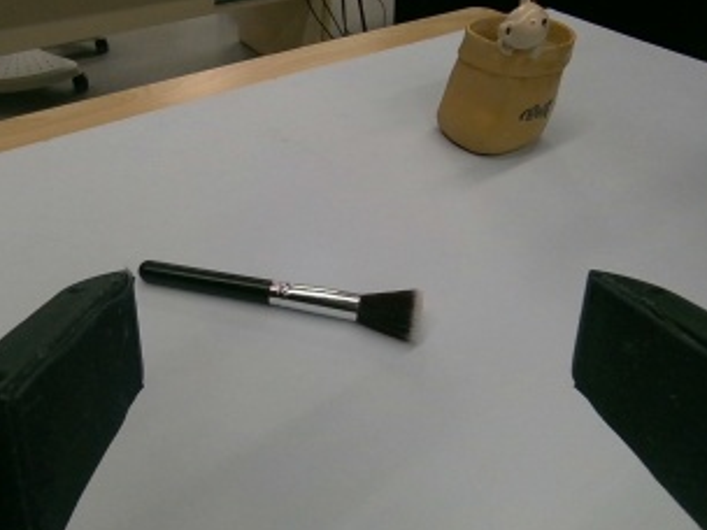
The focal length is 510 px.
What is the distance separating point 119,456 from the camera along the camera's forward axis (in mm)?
195

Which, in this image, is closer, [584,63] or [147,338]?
[147,338]

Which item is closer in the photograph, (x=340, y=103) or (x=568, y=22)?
(x=340, y=103)

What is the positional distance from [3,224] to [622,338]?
33.1cm

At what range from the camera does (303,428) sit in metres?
0.21

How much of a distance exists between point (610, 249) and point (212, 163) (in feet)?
0.86

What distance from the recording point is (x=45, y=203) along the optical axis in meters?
0.31

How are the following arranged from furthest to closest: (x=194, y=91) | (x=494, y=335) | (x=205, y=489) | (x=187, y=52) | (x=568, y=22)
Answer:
(x=187, y=52) → (x=568, y=22) → (x=194, y=91) → (x=494, y=335) → (x=205, y=489)

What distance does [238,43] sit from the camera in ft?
6.77

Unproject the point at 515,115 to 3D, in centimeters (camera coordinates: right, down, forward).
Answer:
(11.1, -10.4, 36.1)

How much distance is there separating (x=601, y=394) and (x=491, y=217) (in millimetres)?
247

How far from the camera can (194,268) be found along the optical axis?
26.3 centimetres

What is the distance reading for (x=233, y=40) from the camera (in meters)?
2.09

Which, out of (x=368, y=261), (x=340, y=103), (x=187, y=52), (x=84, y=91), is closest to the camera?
(x=368, y=261)

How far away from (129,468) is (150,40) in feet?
7.37

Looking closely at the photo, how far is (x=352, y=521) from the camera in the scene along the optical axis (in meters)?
0.19

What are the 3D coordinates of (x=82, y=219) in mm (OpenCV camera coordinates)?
(-168, -28, 298)

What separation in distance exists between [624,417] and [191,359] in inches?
7.49

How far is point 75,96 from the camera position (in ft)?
5.39

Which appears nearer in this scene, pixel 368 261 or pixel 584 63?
pixel 368 261

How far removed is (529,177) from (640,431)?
307mm

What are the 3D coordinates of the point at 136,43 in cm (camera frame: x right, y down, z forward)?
(-90.7, -92.6, 201.5)

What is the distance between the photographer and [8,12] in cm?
111.7
